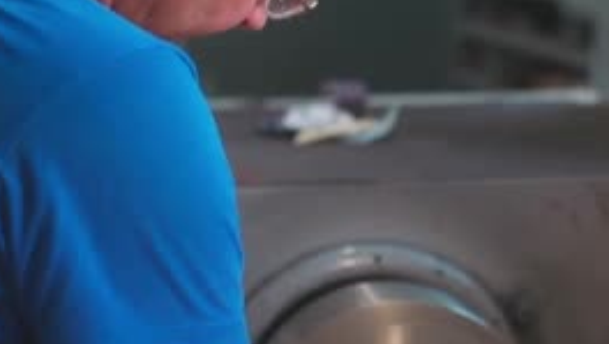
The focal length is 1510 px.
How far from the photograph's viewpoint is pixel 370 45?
499 centimetres

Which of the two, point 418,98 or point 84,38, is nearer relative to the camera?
point 84,38

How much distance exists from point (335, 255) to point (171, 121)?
1.43 ft

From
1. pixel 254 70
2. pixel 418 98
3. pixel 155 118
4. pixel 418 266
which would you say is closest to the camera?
pixel 155 118

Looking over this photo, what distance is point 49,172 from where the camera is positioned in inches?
33.4

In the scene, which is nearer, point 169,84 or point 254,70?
point 169,84

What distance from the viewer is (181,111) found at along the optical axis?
0.87m

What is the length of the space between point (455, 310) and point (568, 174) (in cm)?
19

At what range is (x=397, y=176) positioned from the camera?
4.31 feet

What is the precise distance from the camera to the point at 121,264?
0.85 meters

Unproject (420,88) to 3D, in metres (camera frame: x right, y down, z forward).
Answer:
(0.39, -0.28, 5.07)

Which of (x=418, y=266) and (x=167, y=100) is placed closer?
(x=167, y=100)

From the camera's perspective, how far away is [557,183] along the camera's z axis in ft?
4.28

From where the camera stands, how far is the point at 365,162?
141 centimetres

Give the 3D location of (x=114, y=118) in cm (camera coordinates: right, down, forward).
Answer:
(-10, -3, 85)

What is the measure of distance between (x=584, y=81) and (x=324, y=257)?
2.24 m

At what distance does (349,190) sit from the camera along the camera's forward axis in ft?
4.24

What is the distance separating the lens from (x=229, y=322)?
2.89 feet

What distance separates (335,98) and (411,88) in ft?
10.9

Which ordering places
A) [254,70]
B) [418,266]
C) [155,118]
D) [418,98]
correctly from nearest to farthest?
[155,118]
[418,266]
[418,98]
[254,70]

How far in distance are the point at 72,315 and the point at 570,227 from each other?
58cm

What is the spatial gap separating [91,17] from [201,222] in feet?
0.46

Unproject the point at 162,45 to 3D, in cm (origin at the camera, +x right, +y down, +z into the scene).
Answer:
(-8, -7, 90)
